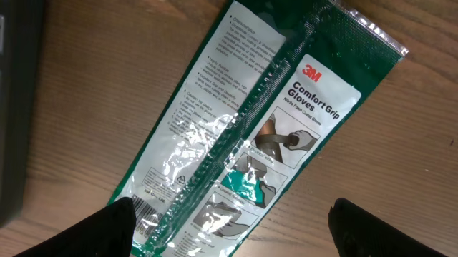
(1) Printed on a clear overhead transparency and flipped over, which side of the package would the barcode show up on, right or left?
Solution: right
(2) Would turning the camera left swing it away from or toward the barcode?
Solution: toward
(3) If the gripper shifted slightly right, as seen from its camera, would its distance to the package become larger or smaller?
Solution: smaller
